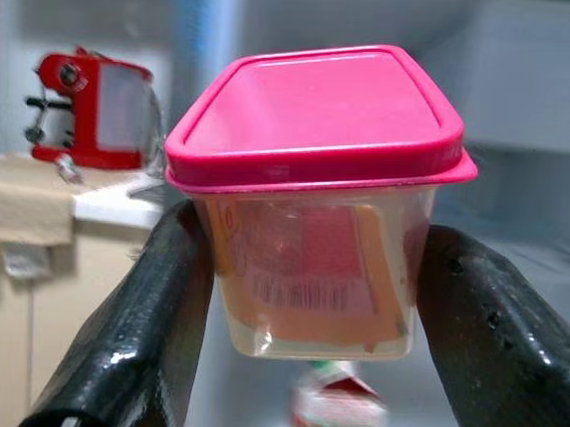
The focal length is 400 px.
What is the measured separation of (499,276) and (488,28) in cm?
30.3

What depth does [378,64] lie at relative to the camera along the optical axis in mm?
118

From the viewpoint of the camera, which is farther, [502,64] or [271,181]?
[502,64]

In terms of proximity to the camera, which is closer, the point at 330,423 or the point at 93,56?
the point at 330,423

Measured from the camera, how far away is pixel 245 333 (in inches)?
4.42

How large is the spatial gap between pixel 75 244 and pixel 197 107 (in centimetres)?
70.8

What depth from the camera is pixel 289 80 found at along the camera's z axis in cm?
11.4

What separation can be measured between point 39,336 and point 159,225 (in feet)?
2.717

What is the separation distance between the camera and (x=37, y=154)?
0.999 meters

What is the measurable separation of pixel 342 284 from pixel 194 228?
0.037 meters

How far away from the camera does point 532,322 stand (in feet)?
0.200

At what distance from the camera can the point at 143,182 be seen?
0.917 metres

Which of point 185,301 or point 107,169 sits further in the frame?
point 107,169

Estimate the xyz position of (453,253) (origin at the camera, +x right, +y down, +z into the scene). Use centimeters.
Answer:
(3.3, 0.8, 7.9)

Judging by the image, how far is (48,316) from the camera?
2.440 feet

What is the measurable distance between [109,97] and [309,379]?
88.5 cm

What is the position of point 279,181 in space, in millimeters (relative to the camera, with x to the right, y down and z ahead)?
(-1, -6, 74)

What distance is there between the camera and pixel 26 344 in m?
0.758

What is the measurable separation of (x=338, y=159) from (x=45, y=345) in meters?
0.866

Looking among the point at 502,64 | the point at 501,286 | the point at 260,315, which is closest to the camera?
the point at 501,286

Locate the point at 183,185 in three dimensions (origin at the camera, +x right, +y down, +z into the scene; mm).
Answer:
(-20, -5, 78)

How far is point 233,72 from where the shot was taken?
4.86 inches

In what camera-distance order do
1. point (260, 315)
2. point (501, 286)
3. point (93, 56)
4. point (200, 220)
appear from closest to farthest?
1. point (501, 286)
2. point (200, 220)
3. point (260, 315)
4. point (93, 56)
